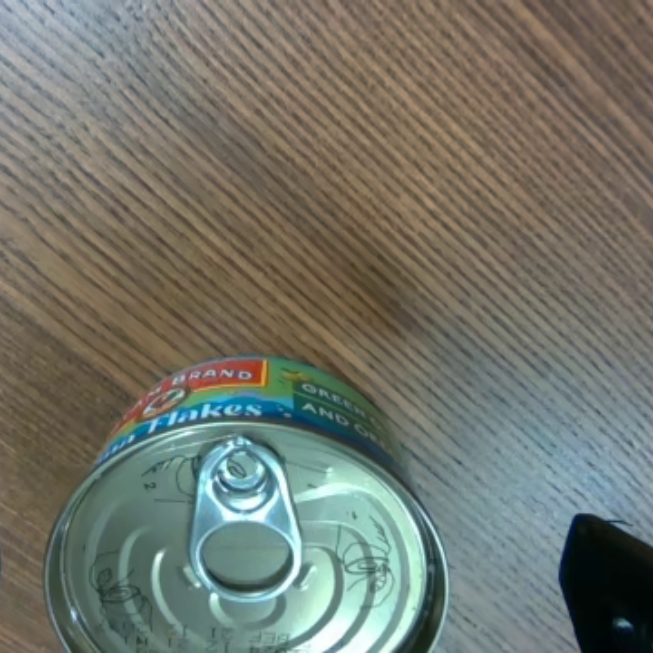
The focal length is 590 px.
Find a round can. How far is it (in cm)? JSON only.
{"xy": [245, 541], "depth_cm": 10.7}
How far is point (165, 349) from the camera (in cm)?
13.0
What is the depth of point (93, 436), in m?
0.137
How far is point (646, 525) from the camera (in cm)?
14.4
